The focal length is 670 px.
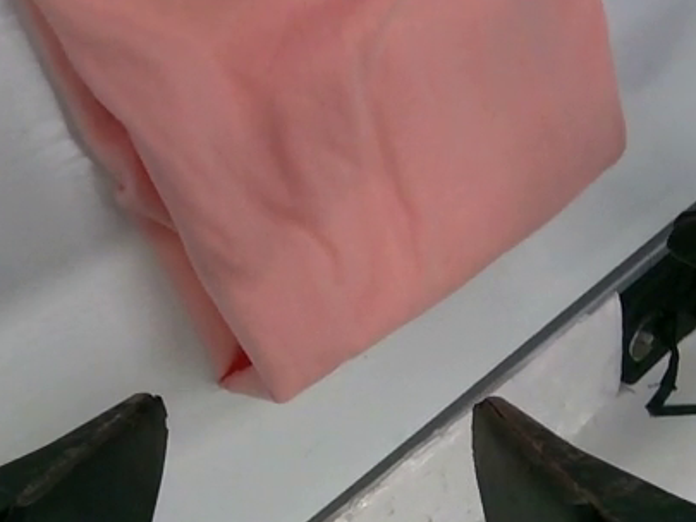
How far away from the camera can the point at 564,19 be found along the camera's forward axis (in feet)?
0.84

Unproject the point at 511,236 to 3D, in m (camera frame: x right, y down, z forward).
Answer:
(0.063, -0.009, 0.260)

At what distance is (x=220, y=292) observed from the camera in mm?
186

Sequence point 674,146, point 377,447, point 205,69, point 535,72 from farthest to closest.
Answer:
point 674,146, point 377,447, point 535,72, point 205,69

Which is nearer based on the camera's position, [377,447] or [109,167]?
[109,167]

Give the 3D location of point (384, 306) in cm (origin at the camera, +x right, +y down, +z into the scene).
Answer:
(1.2, 1.5, 22.0)

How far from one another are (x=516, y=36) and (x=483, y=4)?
2.0cm

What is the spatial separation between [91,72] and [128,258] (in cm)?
5.6

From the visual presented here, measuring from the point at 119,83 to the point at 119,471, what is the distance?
0.322ft

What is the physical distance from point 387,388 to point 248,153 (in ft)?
0.46

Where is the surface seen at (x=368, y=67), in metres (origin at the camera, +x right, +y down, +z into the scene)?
(0.006, -0.056, 0.203)

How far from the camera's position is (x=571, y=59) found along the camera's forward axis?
0.851ft

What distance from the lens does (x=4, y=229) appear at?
17.5 cm

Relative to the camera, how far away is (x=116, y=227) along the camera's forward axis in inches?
7.65

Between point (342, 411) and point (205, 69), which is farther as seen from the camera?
point (342, 411)

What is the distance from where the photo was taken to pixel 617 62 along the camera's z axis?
321 mm

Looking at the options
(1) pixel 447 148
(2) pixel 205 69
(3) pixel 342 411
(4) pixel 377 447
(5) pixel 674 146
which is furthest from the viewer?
(5) pixel 674 146

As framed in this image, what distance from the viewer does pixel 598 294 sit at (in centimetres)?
38.3

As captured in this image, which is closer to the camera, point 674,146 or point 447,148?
point 447,148

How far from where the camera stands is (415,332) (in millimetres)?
290

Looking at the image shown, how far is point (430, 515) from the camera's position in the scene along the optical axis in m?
0.34

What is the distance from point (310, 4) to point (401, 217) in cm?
6.9

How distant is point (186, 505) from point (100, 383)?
0.07 m
